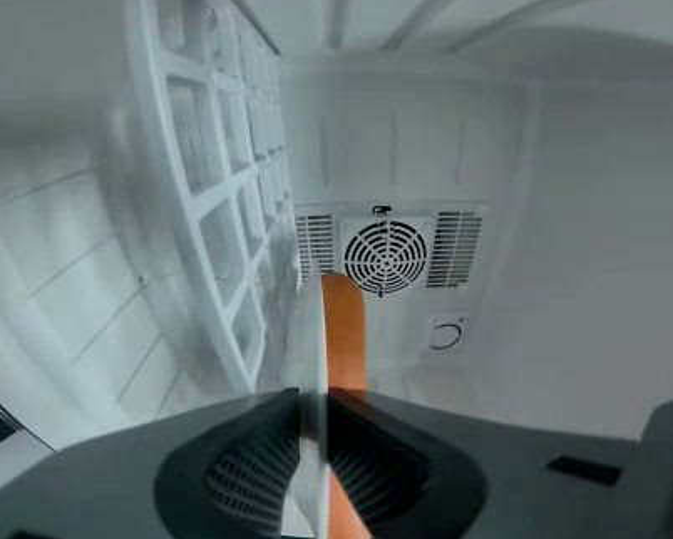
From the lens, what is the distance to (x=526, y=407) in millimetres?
214

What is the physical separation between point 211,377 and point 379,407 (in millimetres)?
315

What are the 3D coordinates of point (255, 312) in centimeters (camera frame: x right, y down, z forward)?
(-3.7, 2.0, 11.1)

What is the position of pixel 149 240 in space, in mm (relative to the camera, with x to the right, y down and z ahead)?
(-192, -30, 220)

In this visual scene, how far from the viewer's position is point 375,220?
24.2 centimetres

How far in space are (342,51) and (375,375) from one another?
36.3 cm

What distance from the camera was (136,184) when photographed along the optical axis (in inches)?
7.54

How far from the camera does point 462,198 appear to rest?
234 mm

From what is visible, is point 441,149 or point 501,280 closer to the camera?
point 441,149

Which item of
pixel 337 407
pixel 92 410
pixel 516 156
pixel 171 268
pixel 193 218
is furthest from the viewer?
pixel 171 268

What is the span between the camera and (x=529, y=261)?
21.7 cm

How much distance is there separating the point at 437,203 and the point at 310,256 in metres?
0.138

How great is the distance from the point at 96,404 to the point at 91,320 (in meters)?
0.073

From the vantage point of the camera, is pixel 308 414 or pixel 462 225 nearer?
pixel 308 414

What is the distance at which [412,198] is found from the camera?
0.233 meters

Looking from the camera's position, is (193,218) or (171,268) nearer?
(193,218)

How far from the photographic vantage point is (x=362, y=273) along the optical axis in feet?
0.894

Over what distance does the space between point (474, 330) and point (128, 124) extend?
0.453m

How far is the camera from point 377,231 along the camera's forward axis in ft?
0.812

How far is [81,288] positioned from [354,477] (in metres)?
0.235

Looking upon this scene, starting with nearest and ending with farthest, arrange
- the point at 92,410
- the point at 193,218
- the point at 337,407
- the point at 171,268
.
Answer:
the point at 193,218 < the point at 337,407 < the point at 92,410 < the point at 171,268

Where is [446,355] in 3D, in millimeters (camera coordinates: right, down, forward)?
(158, 123, 342)

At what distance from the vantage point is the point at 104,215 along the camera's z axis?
176 millimetres
